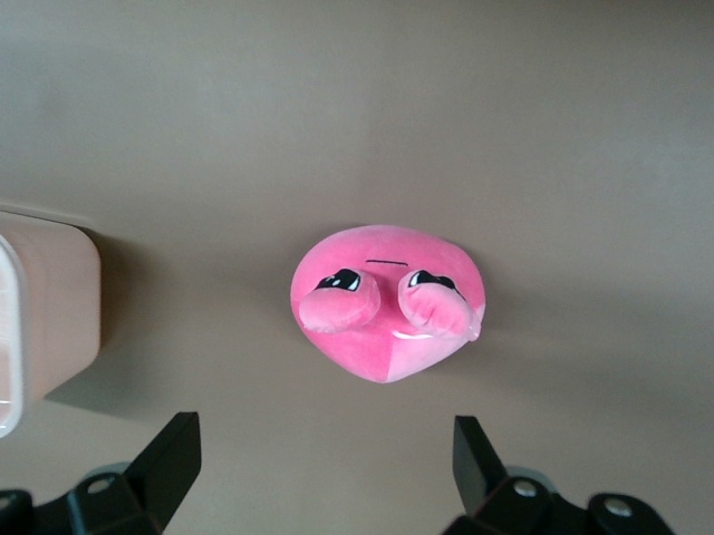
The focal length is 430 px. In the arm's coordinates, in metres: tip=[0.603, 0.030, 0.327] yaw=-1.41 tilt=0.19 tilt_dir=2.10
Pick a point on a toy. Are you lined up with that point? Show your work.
Toy: pixel (385, 301)
Spot straight below the gripper: (383, 307)
Gap right in the image ≈ 0.002 m
Gap up in the image ≈ 0.004 m
Image right, in the arm's axes = (cos(yaw), sin(yaw)) = (cos(-1.41), sin(-1.41)) = (0.160, -0.987)
Image up, in the arm's axes = (-sin(yaw), cos(yaw)) = (0.987, 0.160)
Move = gap right · image right + gap up · image up = 0.002 · (0.160, -0.987) + 0.004 · (0.987, 0.160) = (0.004, -0.001) m
Goal = tip + move = (0.603, 0.030) + (0.004, -0.001) = (0.607, 0.029) m
Distance to move = √(0.004² + (-0.001)²) = 0.004 m
Lined up (within 0.02 m)? 0.004 < 0.02, so yes
